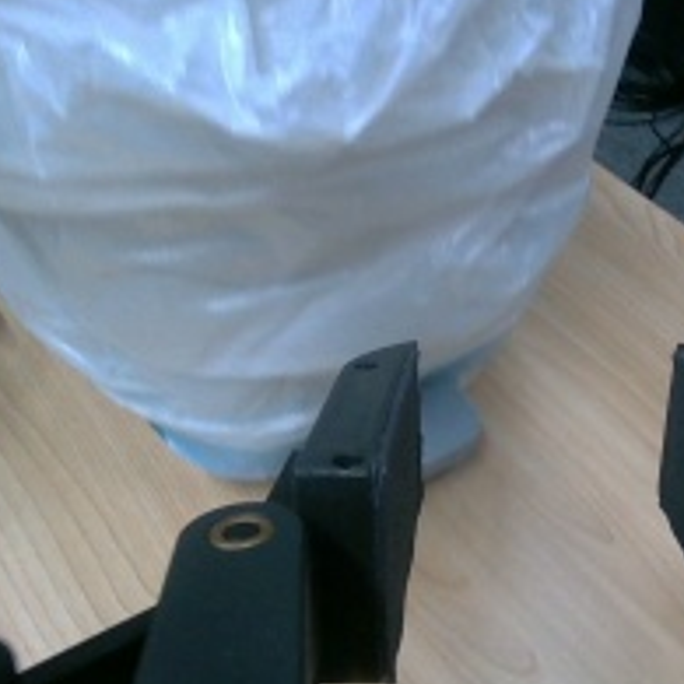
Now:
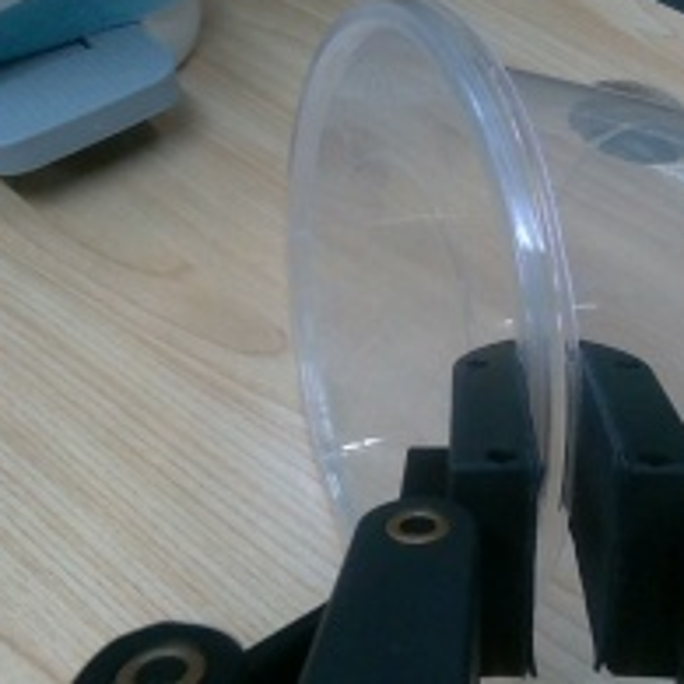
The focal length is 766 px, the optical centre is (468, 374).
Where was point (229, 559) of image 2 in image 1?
out of view
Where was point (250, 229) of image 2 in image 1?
[512, 550]
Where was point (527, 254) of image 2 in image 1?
out of view
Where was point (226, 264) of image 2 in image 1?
[493, 582]
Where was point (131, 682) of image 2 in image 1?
on the gripper
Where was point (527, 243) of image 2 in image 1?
out of view
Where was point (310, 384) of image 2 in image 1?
out of view
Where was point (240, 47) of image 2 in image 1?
[510, 365]
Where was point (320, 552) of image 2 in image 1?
out of view
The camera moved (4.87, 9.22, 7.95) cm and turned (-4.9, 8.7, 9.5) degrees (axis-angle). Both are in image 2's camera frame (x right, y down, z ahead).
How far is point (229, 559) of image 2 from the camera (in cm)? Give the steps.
Match in image 1: out of view, so can't triangulate
Depth by eye ~ 18.2 cm
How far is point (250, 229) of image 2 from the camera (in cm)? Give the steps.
Match in image 1: (512, 550)
Lens distortion: small
Without the rotation = (512, 550) rotated by (4.9, -8.7, -9.5) degrees = (419, 482)
Disparity in y = 482 - 229 = 253 px
Pixels from centre = 482 - 374 = 108 px
Depth = (focal length * move down - pixels from centre * move ahead) / disparity = (766 * 9.22 - 108 * 7.95) / 253 = (7062.52 - 858.6) / 253 = 6203.92 / 253 = 24.5 cm
